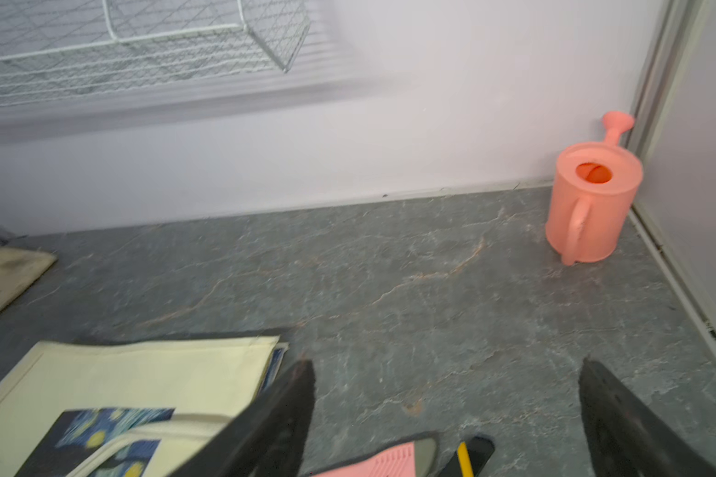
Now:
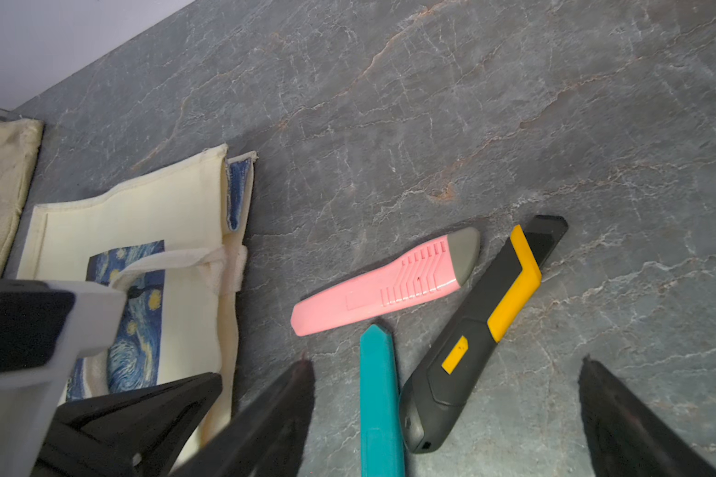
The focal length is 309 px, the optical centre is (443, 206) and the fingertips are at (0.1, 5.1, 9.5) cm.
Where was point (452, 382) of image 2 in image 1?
out of view
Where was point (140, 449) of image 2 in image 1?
out of view
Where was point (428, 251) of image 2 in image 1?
[397, 453]
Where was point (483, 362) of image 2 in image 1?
out of view
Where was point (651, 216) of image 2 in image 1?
[544, 449]
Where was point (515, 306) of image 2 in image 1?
out of view
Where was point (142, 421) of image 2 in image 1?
out of view
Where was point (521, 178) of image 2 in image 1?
[468, 406]
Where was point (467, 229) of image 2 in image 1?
[428, 439]
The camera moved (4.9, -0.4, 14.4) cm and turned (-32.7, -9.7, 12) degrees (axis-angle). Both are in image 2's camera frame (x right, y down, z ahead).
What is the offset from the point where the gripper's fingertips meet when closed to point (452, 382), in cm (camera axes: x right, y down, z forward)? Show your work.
In image 1: out of view, so can't triangulate
Depth by eye ≈ 17.6 cm
Right of the camera ≈ 0.6 cm
Down from the camera ≈ 9.4 cm
Offset = (right, down, depth) − fingertips = (0.6, 9.4, 17.6) − (0.1, 5.1, 9.5) = (0.5, 4.3, 8.1) cm
Between the fingers? no
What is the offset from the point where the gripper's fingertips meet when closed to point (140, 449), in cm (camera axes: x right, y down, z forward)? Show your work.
In image 1: out of view, so can't triangulate
Depth by eye ≈ 18.3 cm
Right of the camera ≈ -18.0 cm
Down from the camera ≈ 13.5 cm
Offset = (right, down, depth) − fingertips = (-18.0, 13.5, 18.3) − (0.1, 5.1, 9.5) = (-18.1, 8.4, 8.8) cm
Between the fingers? no
